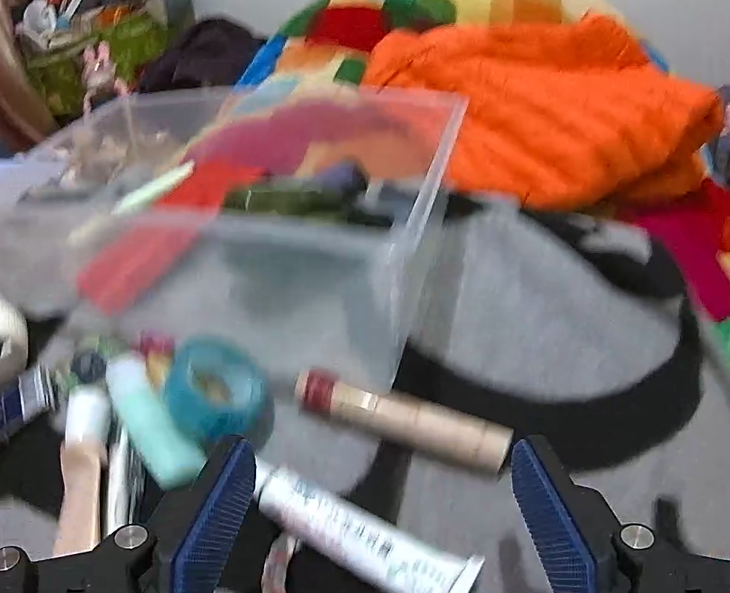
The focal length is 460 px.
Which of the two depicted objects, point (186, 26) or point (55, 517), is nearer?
point (55, 517)

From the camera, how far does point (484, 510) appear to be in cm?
14.9

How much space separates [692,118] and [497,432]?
454 mm

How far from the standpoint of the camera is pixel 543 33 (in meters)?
0.526

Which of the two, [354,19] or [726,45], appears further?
[726,45]

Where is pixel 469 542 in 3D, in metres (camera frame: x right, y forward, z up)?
(0.036, 0.141, -0.084)

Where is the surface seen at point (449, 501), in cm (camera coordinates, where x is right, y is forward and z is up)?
(3.0, 15.3, -7.3)

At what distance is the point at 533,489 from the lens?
0.305ft

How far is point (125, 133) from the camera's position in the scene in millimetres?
311

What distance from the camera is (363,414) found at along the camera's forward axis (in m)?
0.168

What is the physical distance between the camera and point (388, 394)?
173 mm

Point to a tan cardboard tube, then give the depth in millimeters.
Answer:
(412,420), 165 millimeters

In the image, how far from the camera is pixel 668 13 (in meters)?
1.179

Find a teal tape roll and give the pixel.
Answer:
(217,390)

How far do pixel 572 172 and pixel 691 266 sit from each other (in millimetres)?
175

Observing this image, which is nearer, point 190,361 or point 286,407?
point 190,361

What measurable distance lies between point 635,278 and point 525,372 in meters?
0.090

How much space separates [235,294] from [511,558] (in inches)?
5.43

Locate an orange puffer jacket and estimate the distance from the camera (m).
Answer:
(547, 116), 0.446 m

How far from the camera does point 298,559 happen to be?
13.6 cm

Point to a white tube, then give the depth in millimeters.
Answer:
(367, 540), 126 millimeters
